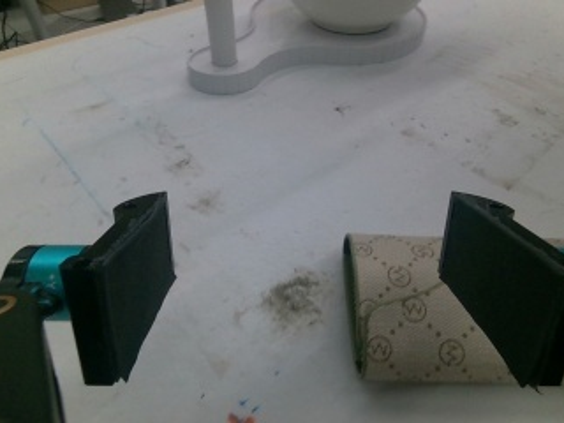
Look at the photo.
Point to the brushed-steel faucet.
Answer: I don't see any brushed-steel faucet in this image.
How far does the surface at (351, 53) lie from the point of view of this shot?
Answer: Seen from the camera, the surface at (351, 53) lies at a depth of 12.7 in.
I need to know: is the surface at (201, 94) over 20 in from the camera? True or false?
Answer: false
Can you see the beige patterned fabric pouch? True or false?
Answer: true
